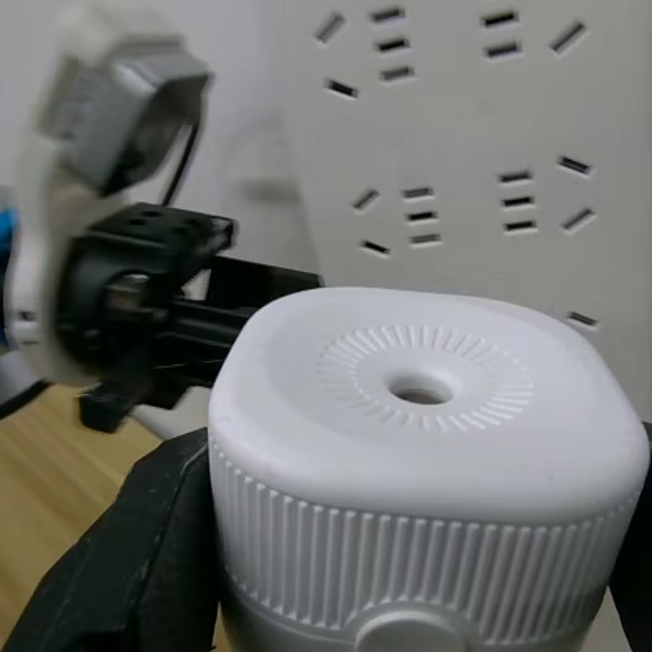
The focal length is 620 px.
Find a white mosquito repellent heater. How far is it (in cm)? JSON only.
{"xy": [422, 469], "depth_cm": 6.6}
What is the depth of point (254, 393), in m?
0.07
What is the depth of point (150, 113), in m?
0.16
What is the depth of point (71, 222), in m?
0.18
